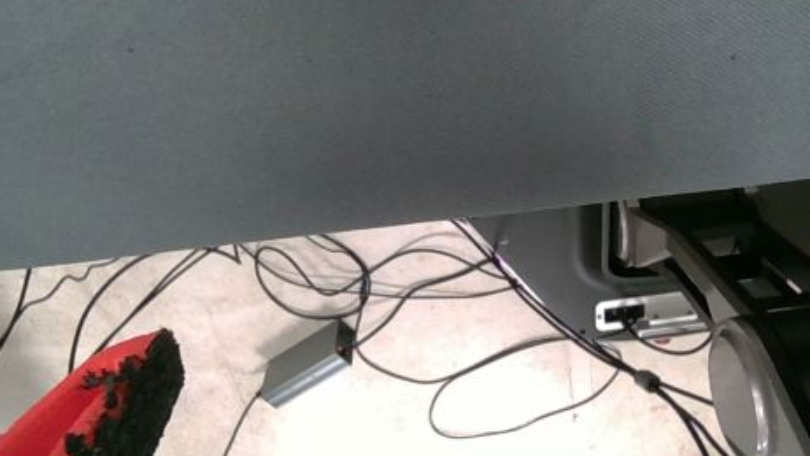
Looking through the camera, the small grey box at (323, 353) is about 1.347 m away.
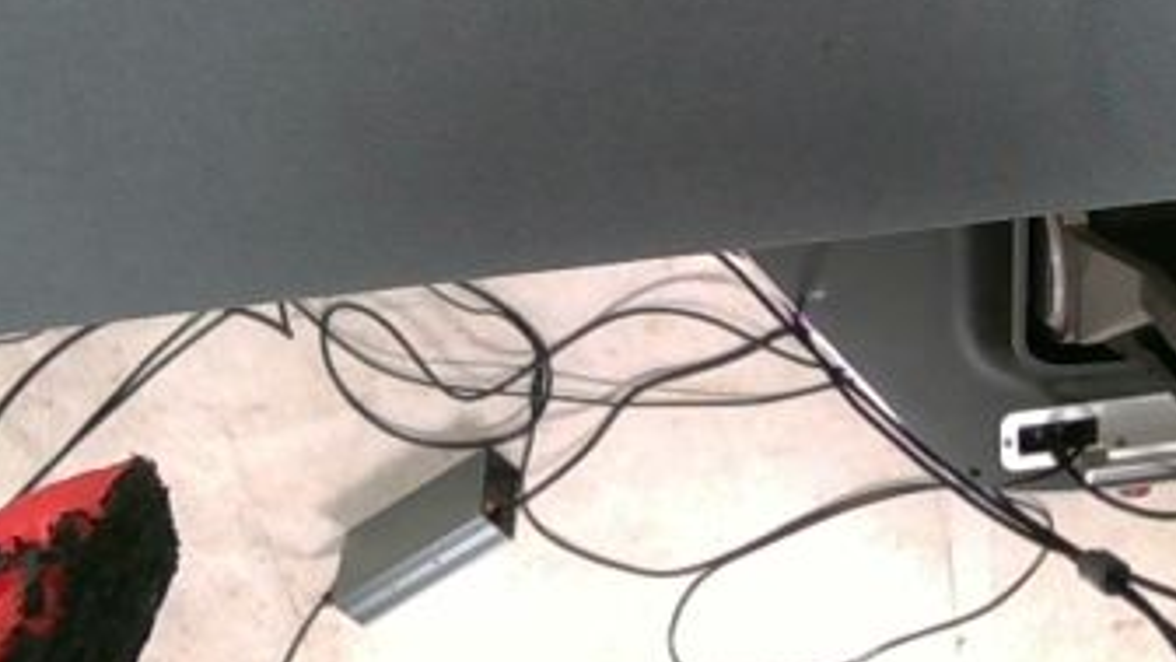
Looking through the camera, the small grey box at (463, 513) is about 1.346 m away.
